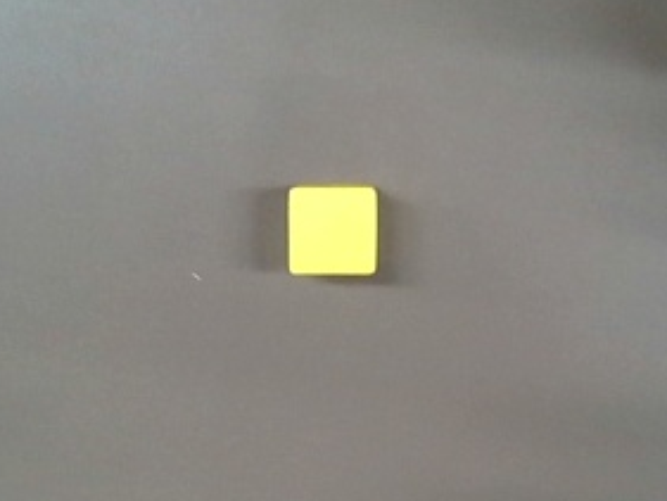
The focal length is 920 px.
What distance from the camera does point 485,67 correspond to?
55.7cm

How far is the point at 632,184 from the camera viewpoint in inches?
22.08

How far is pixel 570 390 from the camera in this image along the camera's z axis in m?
0.574

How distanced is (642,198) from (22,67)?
1.269 feet

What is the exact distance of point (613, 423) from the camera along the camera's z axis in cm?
57.6

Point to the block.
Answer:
(335,229)

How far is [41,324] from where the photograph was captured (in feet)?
1.907

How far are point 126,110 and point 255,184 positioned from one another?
9.0cm

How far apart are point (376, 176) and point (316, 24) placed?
98mm

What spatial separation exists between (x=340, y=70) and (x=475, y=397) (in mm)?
220

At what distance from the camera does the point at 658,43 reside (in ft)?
1.811

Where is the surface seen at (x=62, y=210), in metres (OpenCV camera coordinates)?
(-0.168, -0.025, 0.574)

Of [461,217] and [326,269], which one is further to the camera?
[461,217]

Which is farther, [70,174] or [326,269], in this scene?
[70,174]

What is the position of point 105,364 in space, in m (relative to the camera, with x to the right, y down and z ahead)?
(-0.144, 0.073, 0.583)

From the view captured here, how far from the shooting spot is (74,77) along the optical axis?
56.6 centimetres

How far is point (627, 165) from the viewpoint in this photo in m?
0.560
